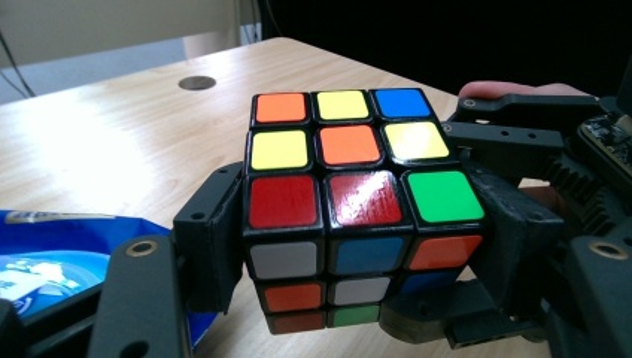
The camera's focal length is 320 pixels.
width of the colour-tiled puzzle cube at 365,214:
4.9 centimeters.
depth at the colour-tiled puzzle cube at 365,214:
6.7 centimeters.
